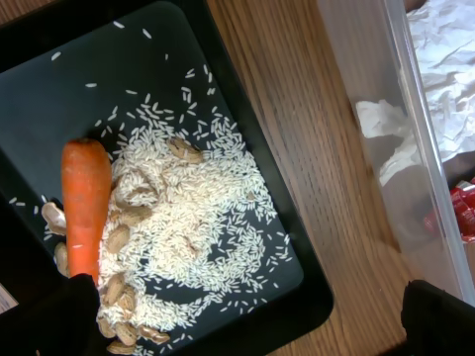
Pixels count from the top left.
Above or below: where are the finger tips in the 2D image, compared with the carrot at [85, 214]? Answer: Below
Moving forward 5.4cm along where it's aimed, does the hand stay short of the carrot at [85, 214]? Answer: Yes
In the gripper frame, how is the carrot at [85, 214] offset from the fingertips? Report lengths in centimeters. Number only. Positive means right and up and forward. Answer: (-10.7, -4.0, 10.5)
